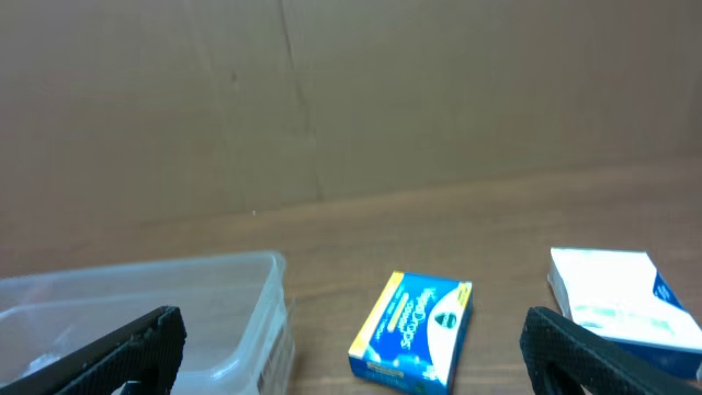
**Question:** Would swinging the camera right bring the container at (x=64, y=307) closer to the middle of the image? Answer in JSON.
**Answer:** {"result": "no"}

**Question:** Sharing only one half of the picture, right or left, which half would mostly leave out the container at (x=64, y=307)? Answer in JSON.
**Answer:** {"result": "right"}

